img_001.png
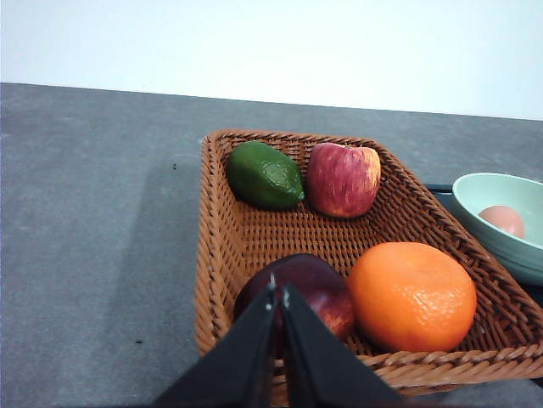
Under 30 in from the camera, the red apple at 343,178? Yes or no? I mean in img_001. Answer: Yes.
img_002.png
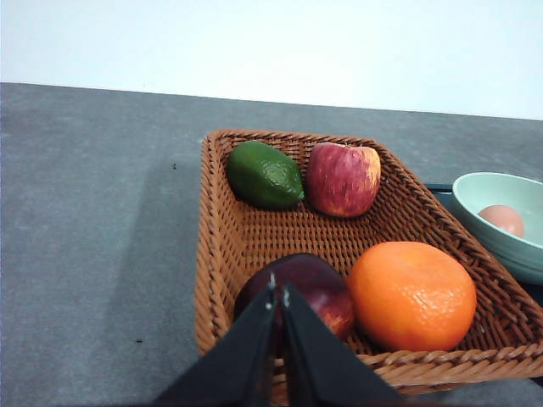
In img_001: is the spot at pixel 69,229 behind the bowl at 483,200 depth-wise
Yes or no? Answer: No.
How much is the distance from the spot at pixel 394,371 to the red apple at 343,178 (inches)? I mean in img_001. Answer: Somewhere around 7.6 in.
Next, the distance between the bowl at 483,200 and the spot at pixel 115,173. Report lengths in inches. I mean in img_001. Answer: About 15.4 in apart.
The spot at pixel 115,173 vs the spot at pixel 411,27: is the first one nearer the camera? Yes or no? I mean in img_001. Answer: Yes.
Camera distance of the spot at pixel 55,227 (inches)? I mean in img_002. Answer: The depth is 13.1 in.
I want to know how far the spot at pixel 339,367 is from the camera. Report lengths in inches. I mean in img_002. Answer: It's about 3.1 in away.
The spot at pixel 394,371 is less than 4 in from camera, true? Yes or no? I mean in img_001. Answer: No.
